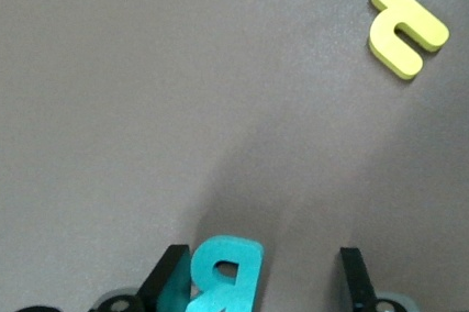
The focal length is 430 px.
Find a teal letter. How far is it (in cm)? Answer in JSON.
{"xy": [232, 294], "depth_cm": 15.4}
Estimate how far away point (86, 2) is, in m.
0.174
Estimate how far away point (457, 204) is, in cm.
15.6
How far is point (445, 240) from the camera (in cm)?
15.5
